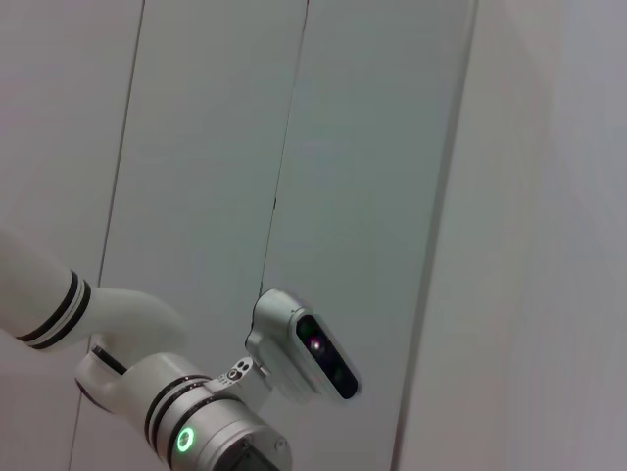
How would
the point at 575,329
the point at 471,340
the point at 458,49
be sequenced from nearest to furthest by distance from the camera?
the point at 575,329 < the point at 471,340 < the point at 458,49

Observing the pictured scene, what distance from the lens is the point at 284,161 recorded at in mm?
1287

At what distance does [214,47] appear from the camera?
1265mm

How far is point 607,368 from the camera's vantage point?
645 millimetres

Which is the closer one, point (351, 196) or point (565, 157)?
point (565, 157)

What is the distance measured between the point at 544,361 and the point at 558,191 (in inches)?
8.87

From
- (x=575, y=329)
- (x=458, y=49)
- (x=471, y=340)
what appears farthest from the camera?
(x=458, y=49)

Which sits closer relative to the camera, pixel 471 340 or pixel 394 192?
pixel 471 340

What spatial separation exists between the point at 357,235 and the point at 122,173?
1.714 ft

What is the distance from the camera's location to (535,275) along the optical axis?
2.705ft

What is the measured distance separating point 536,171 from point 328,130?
0.520m

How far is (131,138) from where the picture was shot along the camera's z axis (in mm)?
1280

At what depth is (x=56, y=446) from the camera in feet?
4.310

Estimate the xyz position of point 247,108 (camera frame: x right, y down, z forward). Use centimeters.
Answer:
(-15.7, -27.7, 127.7)

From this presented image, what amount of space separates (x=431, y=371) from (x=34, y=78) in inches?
39.78

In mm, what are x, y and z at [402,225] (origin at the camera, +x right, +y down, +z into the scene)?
(179, -27, 1291)

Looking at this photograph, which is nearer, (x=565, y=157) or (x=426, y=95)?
(x=565, y=157)

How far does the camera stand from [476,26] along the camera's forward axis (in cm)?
120.1

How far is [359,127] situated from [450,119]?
19.5cm

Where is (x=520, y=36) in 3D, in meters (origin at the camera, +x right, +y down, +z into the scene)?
(0.331, -0.331, 0.988)

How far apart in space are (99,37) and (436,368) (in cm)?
96.3

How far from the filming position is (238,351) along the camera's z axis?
1.306 meters

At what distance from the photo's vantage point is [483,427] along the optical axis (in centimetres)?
89.8
